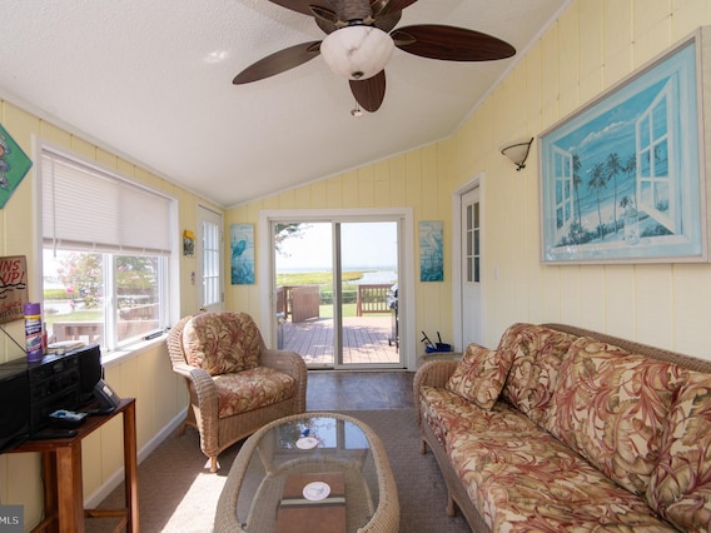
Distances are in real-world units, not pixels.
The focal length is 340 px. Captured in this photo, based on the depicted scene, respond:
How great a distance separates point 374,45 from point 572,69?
55.5 inches

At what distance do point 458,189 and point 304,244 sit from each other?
76.8 inches

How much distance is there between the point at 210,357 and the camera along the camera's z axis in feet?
8.44

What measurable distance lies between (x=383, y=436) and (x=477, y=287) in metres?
1.73

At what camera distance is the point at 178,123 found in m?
2.06

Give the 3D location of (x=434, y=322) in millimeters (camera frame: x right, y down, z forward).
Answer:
(946, 674, 4163)

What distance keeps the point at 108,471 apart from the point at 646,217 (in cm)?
306

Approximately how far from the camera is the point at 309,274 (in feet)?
14.5

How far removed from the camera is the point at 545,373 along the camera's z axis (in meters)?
1.78

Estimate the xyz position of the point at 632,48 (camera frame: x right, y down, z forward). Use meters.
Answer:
(1.20, -0.95, 1.54)

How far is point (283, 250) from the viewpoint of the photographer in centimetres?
437

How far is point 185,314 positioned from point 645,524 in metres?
3.22

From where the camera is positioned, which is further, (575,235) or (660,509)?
(575,235)

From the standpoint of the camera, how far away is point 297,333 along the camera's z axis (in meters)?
4.60

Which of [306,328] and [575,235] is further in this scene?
[306,328]

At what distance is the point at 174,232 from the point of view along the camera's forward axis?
2.98 m

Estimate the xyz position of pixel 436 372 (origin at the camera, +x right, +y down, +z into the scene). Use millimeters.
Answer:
(543, 722, 2349)

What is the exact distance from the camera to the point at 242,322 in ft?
9.65

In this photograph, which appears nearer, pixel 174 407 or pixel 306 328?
pixel 174 407

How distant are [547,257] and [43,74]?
2734 millimetres

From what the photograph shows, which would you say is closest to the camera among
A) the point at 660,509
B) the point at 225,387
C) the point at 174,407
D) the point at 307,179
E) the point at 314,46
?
the point at 660,509

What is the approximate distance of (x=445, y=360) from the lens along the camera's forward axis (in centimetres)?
240

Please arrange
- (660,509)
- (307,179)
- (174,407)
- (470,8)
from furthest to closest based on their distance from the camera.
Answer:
(307,179) > (174,407) > (470,8) > (660,509)
